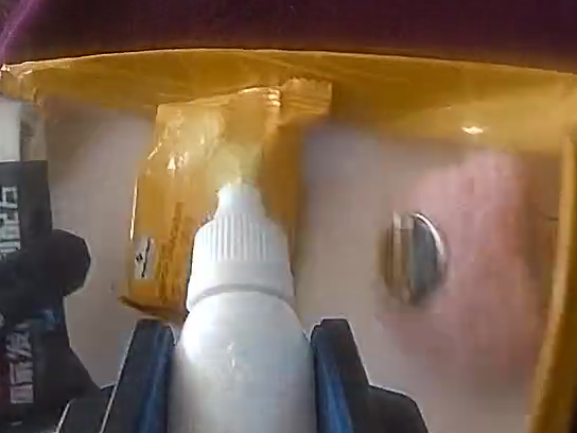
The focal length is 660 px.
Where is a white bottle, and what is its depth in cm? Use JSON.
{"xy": [244, 412], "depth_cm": 9.9}
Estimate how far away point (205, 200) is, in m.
0.187
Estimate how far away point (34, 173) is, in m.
0.204
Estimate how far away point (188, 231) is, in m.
0.188
